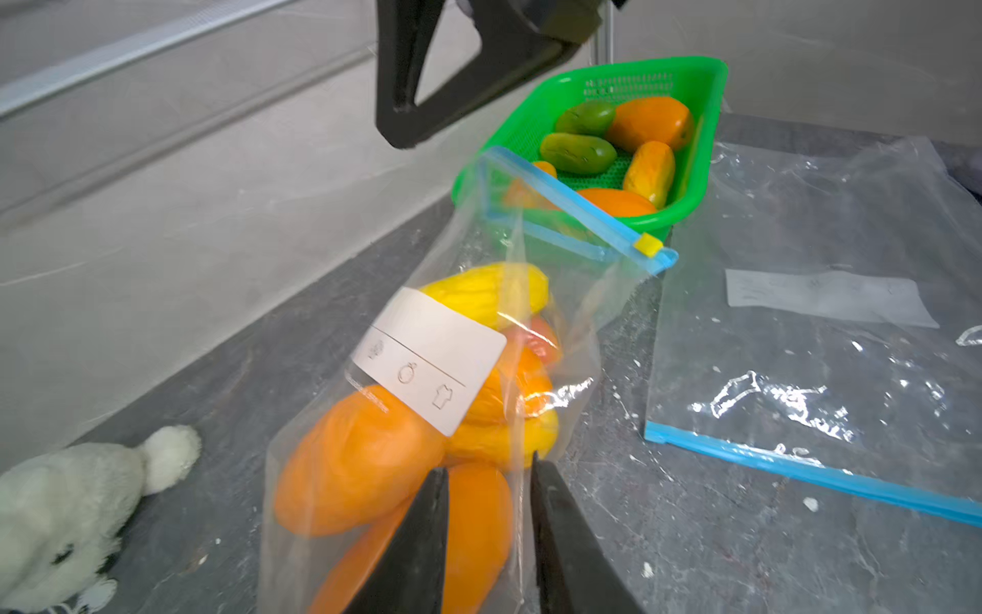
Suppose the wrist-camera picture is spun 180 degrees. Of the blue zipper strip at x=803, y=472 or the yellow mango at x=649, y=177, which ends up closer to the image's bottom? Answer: The yellow mango.
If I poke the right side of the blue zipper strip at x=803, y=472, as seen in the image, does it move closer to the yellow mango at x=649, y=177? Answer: Yes.
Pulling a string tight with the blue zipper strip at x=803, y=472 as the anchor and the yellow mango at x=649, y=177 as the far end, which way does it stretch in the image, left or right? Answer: Left.
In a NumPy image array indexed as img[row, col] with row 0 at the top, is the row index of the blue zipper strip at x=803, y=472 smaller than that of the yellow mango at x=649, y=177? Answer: No.
